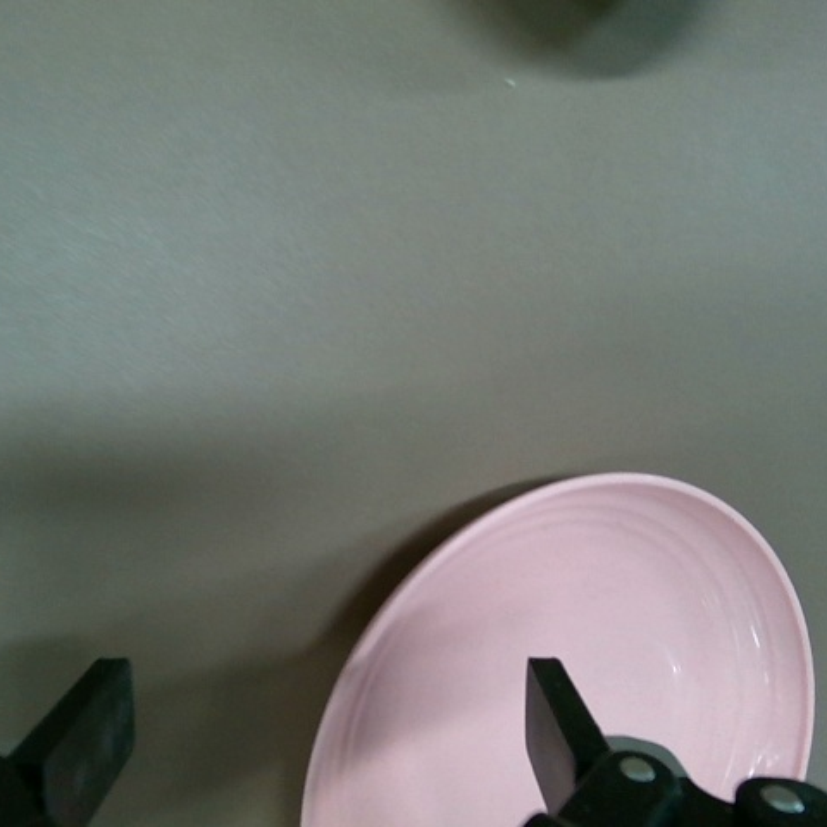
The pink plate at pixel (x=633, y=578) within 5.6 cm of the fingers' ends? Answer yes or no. no
